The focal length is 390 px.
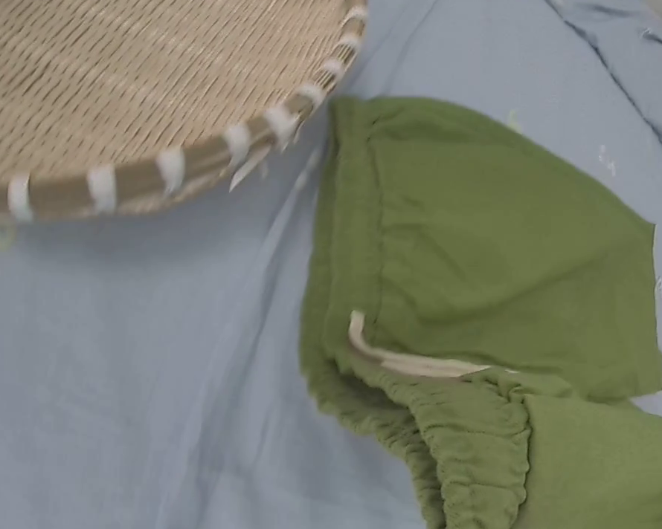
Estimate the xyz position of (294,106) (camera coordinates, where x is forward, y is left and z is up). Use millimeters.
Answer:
(178, 18, 70)

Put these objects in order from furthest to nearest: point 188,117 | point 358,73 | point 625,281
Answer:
1. point 625,281
2. point 358,73
3. point 188,117

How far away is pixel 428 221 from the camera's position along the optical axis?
0.258m

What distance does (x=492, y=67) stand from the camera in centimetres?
37.9

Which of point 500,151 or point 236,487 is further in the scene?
point 500,151

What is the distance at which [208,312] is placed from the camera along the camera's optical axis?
0.217 metres

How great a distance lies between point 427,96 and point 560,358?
0.258 meters

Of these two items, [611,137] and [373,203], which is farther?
[611,137]

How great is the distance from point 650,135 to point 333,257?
710 mm

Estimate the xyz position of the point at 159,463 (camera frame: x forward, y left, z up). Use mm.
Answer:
(185, 95, -95)

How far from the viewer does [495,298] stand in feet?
0.861

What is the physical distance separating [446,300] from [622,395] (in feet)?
0.948

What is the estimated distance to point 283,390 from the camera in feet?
0.722

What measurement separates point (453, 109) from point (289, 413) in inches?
10.28

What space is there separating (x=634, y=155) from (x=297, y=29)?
55.3cm

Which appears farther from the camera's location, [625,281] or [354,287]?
[625,281]

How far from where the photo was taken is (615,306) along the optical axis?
1.197 ft

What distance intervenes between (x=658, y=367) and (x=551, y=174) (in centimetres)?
32.5

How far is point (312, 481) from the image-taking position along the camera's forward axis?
0.687 ft

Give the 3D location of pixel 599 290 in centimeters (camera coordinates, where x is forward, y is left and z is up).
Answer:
(35.1, -28.4, -1.4)

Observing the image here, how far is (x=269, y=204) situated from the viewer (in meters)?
0.245

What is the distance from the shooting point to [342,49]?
0.669 ft

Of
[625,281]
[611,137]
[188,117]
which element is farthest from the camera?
[611,137]
